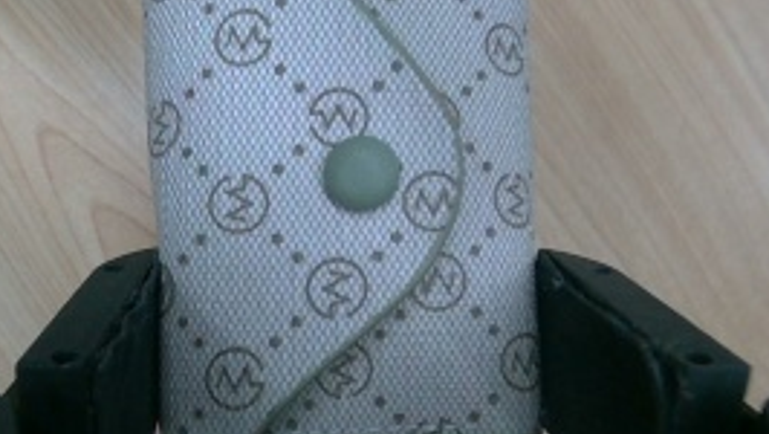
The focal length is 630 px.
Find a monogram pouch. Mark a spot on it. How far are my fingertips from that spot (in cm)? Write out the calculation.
Where the fingertips would meet: pixel (346, 288), depth ≈ 11.2 cm
Monogram pouch: pixel (342, 177), depth ≈ 8.1 cm
Forward = object depth − fingertip depth = 8.1 − 11.2 = -3.1 cm
Right of the fingertips ≈ -0.3 cm
Down from the fingertips ≈ -1.6 cm
Total distance = √(forward² + right² + down²) = √((-3.1)² + (-0.3)² + (-1.6)²) = 3.5 cm
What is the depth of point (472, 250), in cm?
8.5
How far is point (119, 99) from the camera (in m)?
0.194
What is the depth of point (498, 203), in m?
0.085
